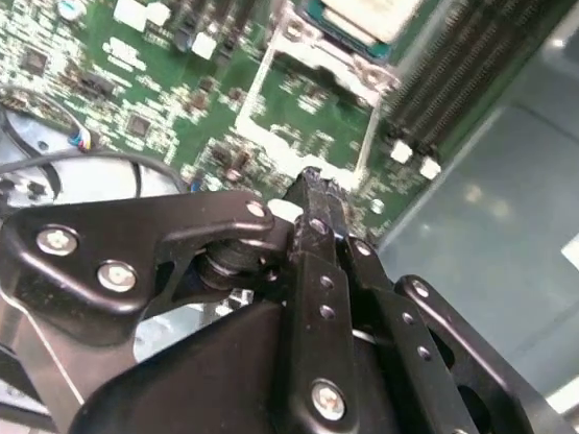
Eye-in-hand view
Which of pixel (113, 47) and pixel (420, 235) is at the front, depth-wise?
pixel (113, 47)
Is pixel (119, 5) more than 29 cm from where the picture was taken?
No
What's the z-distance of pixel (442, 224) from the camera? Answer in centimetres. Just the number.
22.6
